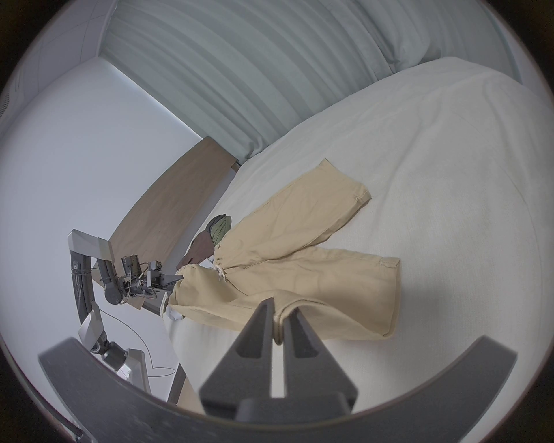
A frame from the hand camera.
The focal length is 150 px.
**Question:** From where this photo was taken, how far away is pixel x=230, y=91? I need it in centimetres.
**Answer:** Depth: 90.6 centimeters.

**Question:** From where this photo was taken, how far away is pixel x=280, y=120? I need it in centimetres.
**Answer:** Depth: 103.6 centimeters.

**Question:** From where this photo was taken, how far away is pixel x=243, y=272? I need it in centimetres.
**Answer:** Depth: 31.9 centimeters.

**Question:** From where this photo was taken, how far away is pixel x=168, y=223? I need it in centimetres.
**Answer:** Depth: 91.2 centimeters.

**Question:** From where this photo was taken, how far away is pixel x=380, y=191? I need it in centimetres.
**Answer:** Depth: 21.4 centimeters.

